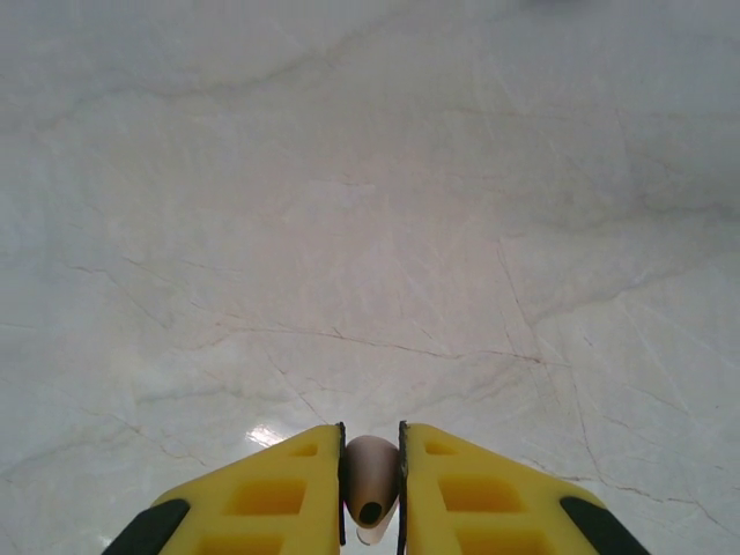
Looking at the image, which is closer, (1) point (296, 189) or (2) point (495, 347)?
(2) point (495, 347)

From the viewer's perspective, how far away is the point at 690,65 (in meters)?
0.193

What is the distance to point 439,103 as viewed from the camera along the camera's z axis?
0.226m

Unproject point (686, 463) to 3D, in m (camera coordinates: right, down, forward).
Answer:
(0.134, 0.077, 0.188)

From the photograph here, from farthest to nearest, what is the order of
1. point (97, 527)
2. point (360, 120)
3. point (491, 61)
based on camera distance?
point (97, 527) → point (360, 120) → point (491, 61)

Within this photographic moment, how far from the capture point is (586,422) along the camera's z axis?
0.200 meters

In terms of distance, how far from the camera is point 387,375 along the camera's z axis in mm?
229

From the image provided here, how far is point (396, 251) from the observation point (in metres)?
0.230

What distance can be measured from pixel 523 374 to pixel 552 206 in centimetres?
7.8

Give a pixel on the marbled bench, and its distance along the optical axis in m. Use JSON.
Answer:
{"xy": [370, 174], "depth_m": 0.236}

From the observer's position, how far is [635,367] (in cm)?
19.5

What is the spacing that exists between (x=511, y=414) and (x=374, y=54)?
19.4 cm

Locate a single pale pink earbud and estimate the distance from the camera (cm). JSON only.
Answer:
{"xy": [370, 483], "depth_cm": 8.5}

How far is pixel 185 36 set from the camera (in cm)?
27.8

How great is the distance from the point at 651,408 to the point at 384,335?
0.400ft

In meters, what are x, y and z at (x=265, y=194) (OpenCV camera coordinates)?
(-0.056, -0.047, 0.256)

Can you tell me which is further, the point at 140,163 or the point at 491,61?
the point at 140,163

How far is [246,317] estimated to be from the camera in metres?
0.256

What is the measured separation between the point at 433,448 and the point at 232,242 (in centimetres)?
20.8
